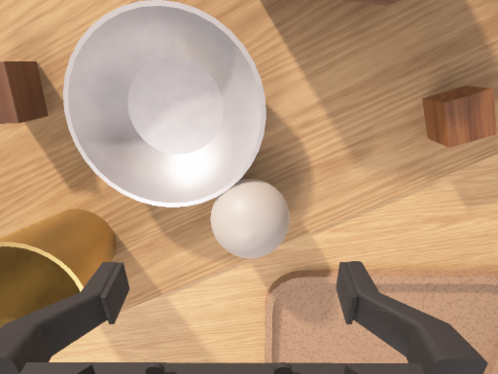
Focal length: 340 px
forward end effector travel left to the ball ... 7.6 cm
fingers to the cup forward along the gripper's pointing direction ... 9.7 cm
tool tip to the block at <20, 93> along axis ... 11.7 cm
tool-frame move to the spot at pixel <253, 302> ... right 1.0 cm, down 13.8 cm, forward 11.6 cm
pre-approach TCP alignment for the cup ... left 15.8 cm, down 9.3 cm
